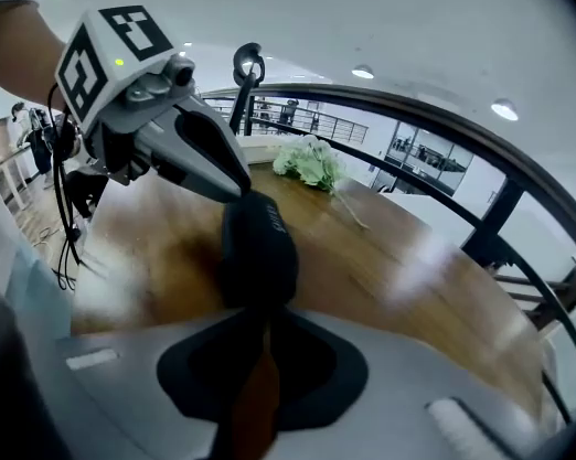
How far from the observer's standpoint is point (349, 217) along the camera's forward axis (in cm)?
29.2

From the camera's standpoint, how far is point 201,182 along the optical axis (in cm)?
12.1

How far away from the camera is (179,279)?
0.459ft

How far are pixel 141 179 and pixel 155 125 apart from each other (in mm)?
277

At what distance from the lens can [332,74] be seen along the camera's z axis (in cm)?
365.2

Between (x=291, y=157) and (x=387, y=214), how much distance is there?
0.821 ft

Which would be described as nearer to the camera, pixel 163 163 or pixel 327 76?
pixel 163 163

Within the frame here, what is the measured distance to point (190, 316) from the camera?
0.387 feet

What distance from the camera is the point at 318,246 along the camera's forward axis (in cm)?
21.9

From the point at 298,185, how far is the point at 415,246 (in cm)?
25.9

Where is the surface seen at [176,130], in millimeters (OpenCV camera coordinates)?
(-86, -78, 101)

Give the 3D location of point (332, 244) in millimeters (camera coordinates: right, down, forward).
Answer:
(62, 20, 228)

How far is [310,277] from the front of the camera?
17.8 centimetres

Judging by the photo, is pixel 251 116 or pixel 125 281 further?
pixel 251 116

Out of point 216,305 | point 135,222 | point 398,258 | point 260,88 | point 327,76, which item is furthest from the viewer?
point 327,76

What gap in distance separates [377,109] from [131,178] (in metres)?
0.672

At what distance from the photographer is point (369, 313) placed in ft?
0.508

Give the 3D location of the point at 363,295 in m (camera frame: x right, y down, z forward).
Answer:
(0.083, 0.071, 0.172)

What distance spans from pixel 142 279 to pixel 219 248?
0.288ft

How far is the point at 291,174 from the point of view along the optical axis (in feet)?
1.289

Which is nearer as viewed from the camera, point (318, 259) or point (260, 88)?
point (318, 259)

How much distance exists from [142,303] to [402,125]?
6.742 meters

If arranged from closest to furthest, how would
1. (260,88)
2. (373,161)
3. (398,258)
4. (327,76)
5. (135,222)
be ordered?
(135,222)
(398,258)
(373,161)
(260,88)
(327,76)
